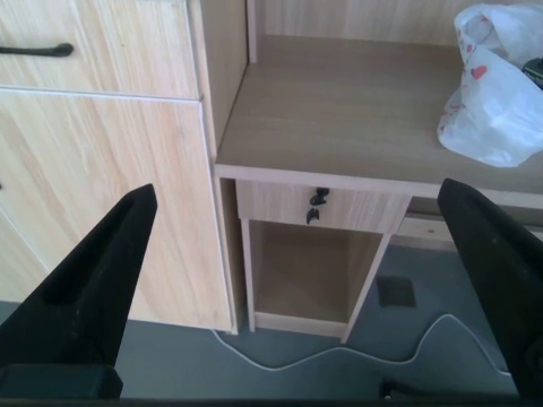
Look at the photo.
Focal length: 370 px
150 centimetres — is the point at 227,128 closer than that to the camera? yep
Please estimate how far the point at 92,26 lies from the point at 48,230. roughly 47.8 centimetres
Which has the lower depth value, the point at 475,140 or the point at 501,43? It looks like the point at 475,140 is nearer.
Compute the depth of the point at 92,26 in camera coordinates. I'd estimate 44.2 centimetres.
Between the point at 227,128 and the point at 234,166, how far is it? Best guess: 9.7 centimetres.
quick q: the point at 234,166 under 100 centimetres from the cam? yep
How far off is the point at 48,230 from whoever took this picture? About 75.1 centimetres from the camera.
